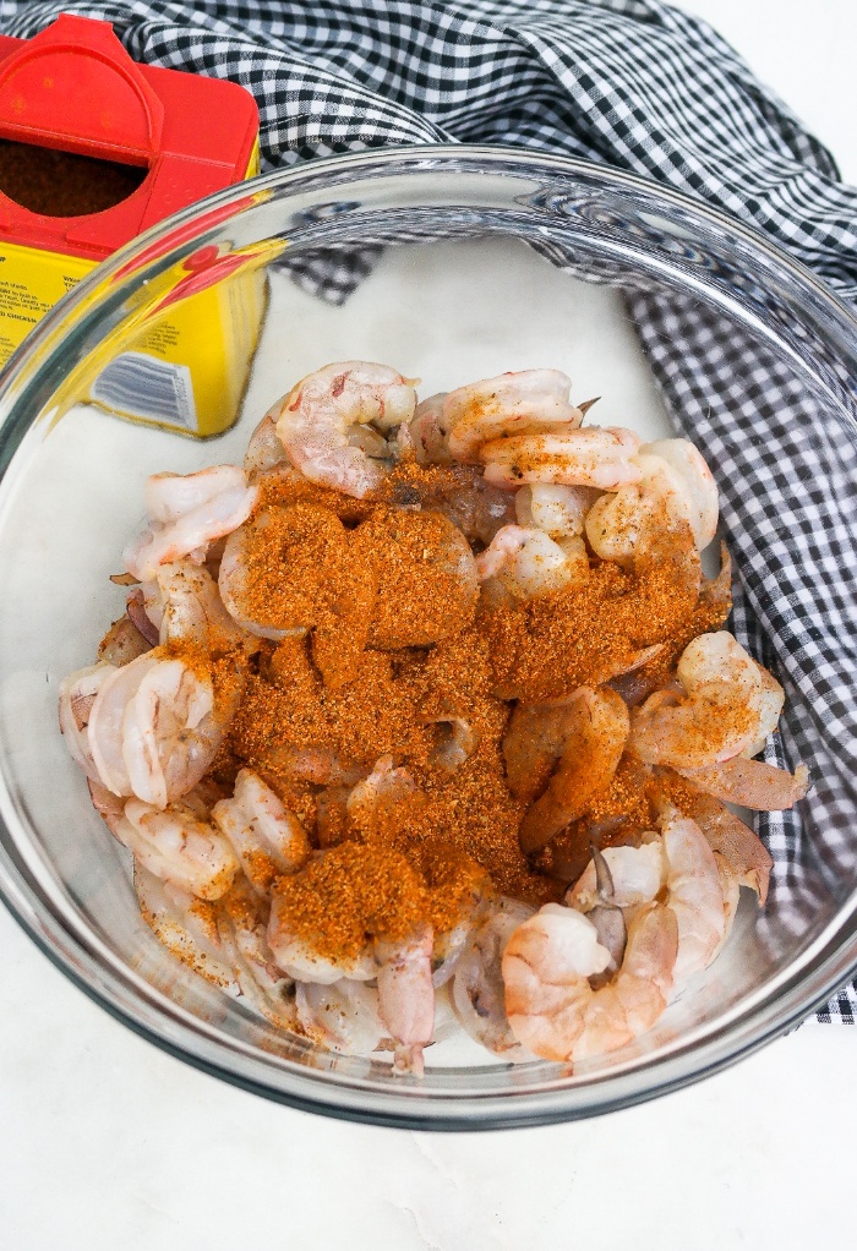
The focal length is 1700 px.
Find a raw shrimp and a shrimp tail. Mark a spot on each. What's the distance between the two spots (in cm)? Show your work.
Raw shrimp: pixel (568, 989), depth ~ 44.0 cm
Shrimp tail: pixel (752, 784), depth ~ 48.4 cm
Difference across the image ~ 7.5 cm
Depth difference = 48.4 - 44.0 = 4.4 cm
Distance = sqrt(difference across the image**2 + depth difference**2) = sqrt(7.5**2 + 4.4**2) = 8.7 cm
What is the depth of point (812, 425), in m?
0.524
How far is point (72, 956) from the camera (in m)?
0.455
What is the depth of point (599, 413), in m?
0.545
